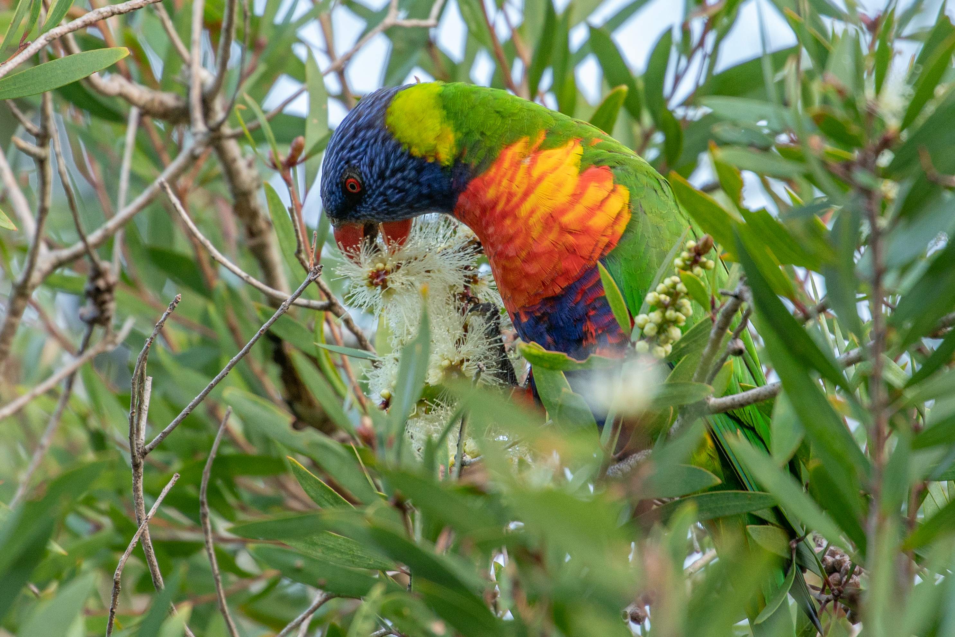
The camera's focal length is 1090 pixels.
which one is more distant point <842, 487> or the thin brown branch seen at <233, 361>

The thin brown branch seen at <233, 361>.

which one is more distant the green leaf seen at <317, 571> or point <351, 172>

Point <351, 172>.

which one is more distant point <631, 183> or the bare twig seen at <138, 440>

Point <631, 183>.

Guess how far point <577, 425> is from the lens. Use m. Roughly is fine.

0.26 metres.

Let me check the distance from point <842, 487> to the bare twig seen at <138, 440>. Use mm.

189 millimetres.

